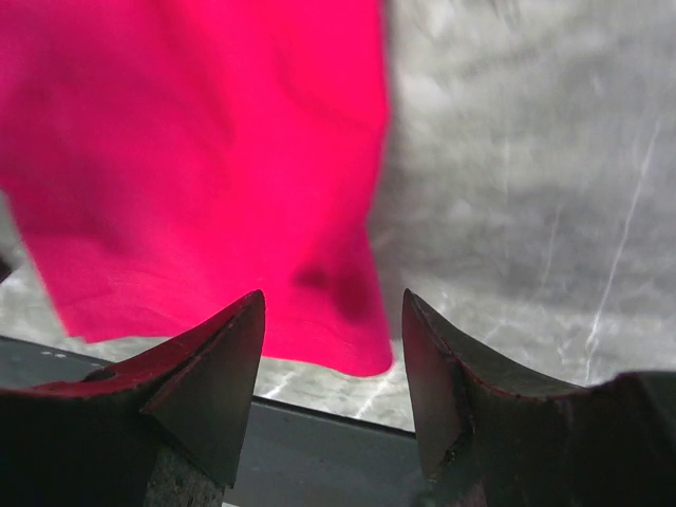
[request] Sideways move to line up with the crimson cloth seen at (191, 143), please. (in centimetres)
[reply] Left 5.7 cm.
[request] If the hand keeps moving straight where it points, how far until the fingertips are level with the crimson cloth seen at (191, 143)? (in centimetres)
[reply] 5.7 cm.
